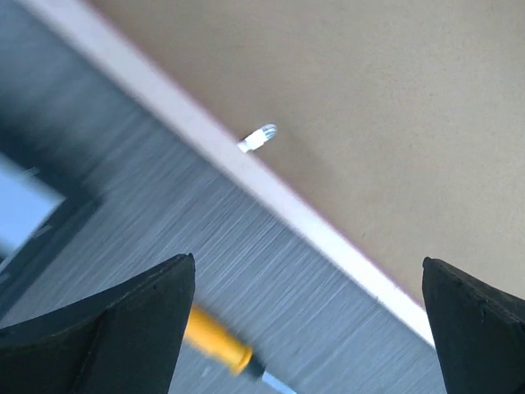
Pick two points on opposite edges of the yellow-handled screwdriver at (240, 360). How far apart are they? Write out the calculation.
True span ≈ 1.9 cm
Edge pixels: (232, 372), (251, 347)
Span in pixels = √((251 - 232)² + (372 - 347)²) = 31 px
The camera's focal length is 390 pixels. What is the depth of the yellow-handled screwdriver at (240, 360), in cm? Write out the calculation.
Distance from the camera = focal length · true span / span in pixels = 390 · 1.9 / 31 = 23.9 cm
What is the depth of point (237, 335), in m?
0.259
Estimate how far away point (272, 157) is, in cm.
22.1
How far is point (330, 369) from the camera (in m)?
0.288
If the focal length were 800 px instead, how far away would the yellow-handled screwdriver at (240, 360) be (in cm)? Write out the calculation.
Distance from the camera = focal length · true span / span in pixels = 800 · 1.9 / 31 = 49.0 cm
